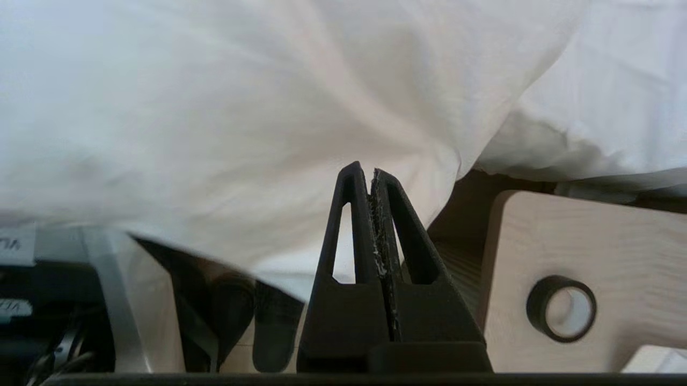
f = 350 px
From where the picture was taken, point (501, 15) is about 16 centimetres away.
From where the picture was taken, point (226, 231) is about 20 centimetres away.
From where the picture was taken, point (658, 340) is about 36 centimetres away.
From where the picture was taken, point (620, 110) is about 27 centimetres away.
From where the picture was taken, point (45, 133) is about 16 centimetres away.
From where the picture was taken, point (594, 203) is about 33 centimetres away.
